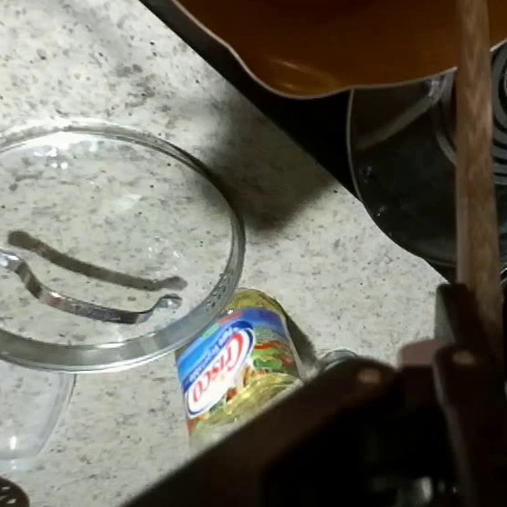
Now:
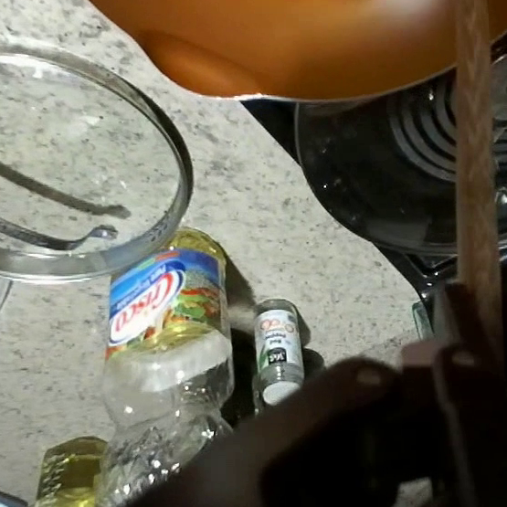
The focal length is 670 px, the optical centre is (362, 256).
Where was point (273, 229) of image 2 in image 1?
[327, 275]
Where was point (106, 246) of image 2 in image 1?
[166, 322]
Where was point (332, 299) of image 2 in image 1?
[392, 340]
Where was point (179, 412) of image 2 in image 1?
hidden
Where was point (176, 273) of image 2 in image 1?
[244, 332]
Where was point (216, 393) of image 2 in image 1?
hidden
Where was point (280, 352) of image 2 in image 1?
hidden
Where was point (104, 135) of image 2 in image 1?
[156, 205]
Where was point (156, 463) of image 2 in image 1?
out of view
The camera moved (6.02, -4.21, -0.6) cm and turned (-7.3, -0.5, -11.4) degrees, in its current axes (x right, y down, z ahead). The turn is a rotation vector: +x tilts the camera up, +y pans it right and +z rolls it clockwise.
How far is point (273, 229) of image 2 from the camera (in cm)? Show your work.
In image 1: (327, 275)
Lens distortion: small
With the camera's turn undone = (327, 275) rotated by (7.3, 0.5, 11.4) degrees = (338, 183)
Shift in x = 338 - 273 = 65 px
Pixels from centre = 338 - 362 = -24 px
Depth = (focal length * move right - pixels from centre * move ahead) / shift = (670 * 6.02 - (-24) * (-0.6)) / 65 = (4033.4 - 14.4) / 65 = 4019 / 65 = 61.8 cm
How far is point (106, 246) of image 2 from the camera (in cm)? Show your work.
In image 1: (166, 322)
Lens distortion: small
With the camera's turn undone = (166, 322) rotated by (7.3, 0.5, 11.4) degrees = (172, 198)
Shift in x = 172 - 106 = 66 px
Pixels from centre = 172 - 362 = -190 px
Depth = (focal length * move right - pixels from centre * move ahead) / shift = (670 * 6.02 - (-190) * (-0.6)) / 66 = (4033.4 - 114) / 66 = 3919.4 / 66 = 59.4 cm
